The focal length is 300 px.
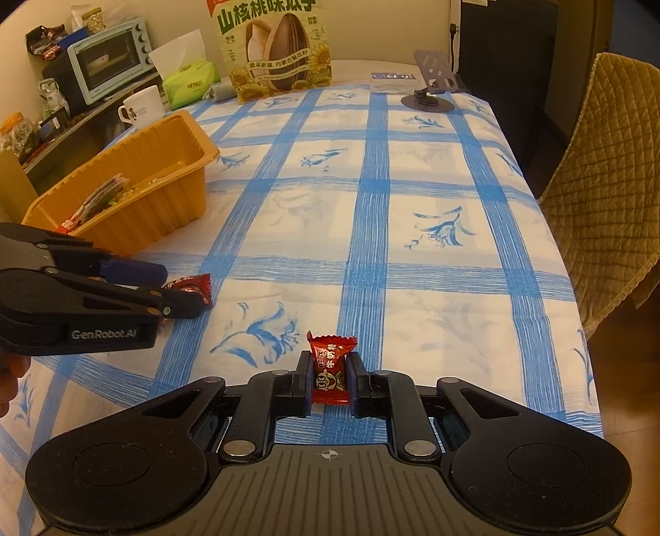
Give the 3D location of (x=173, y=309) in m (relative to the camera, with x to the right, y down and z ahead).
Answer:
(-0.098, 0.016, 0.177)

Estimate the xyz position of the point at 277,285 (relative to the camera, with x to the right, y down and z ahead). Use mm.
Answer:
(-36, 0, 215)

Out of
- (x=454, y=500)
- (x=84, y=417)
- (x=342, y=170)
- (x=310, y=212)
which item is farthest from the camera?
(x=342, y=170)

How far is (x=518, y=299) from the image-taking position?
18.7 centimetres

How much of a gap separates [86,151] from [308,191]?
4.868 ft

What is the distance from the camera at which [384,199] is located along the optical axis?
0.27 meters

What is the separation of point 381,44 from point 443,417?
1.25 m

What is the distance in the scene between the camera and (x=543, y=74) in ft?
1.87

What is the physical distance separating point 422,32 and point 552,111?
6.434 ft

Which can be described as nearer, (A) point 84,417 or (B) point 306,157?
(A) point 84,417

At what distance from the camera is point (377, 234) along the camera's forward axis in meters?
0.24

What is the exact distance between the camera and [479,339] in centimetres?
17.4

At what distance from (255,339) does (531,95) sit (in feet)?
3.23

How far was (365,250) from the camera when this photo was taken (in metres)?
0.23

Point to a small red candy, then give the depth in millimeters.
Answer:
(330, 367), 135 millimeters

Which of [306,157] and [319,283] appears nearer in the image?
[319,283]

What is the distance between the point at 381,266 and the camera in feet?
0.71

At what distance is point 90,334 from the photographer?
9.6 cm
